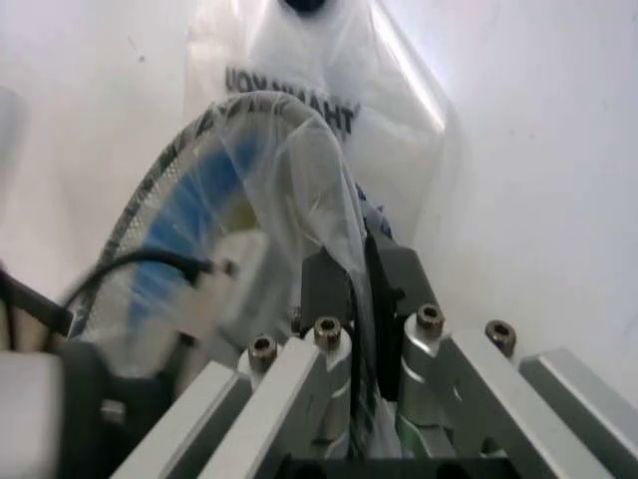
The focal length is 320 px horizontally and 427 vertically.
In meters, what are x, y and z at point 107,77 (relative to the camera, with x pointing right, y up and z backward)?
(-0.302, 0.177, -0.460)

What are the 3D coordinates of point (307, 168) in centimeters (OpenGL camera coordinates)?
(-0.3, 2.0, -12.1)

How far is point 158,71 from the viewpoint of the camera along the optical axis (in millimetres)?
430

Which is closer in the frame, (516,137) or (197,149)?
(197,149)

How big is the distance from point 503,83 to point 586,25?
70mm

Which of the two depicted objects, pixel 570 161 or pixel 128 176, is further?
pixel 128 176

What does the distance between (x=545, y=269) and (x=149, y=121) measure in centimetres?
52.1

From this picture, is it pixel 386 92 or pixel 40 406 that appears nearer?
pixel 40 406

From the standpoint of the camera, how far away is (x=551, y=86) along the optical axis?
0.990 feet

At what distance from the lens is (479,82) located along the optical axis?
319mm

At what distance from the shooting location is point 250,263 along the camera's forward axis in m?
0.147

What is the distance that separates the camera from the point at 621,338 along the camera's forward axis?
339mm

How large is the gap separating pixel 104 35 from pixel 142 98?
8.3cm

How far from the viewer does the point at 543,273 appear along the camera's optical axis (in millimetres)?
346

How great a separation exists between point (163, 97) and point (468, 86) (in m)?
0.380

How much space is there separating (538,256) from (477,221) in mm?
70

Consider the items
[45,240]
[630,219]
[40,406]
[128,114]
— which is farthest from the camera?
[45,240]

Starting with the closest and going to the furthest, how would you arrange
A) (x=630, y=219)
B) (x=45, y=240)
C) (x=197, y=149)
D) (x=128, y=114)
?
(x=197, y=149) → (x=630, y=219) → (x=128, y=114) → (x=45, y=240)

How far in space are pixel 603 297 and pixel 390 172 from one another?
24.6cm

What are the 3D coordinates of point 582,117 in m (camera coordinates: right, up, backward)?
(0.253, 0.088, -0.301)

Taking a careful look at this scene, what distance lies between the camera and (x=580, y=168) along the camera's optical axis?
311 millimetres

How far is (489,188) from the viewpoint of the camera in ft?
1.118

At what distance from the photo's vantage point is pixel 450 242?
36.8cm
